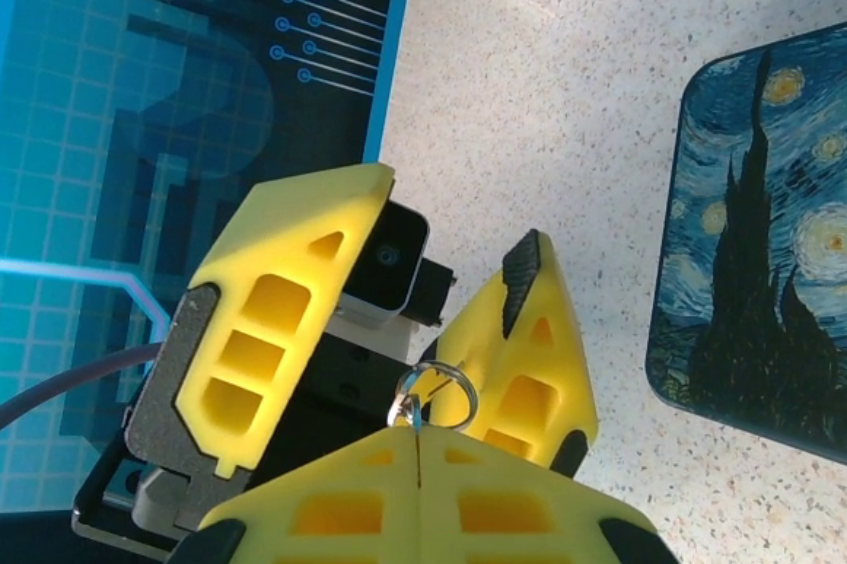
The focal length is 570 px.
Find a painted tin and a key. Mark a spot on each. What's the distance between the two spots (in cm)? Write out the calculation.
Painted tin: pixel (774, 225), depth ≈ 18.0 cm
Key: pixel (438, 395), depth ≈ 13.7 cm
Offset in the image plane ≈ 11.7 cm
Depth offset = 18.0 − 13.7 = 4.3 cm
Distance = √(offset in the image plane² + depth offset²) = √(11.7² + 4.3²) = 12.5 cm
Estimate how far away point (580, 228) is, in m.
0.366
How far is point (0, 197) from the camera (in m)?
0.603
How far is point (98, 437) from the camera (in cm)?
65.4
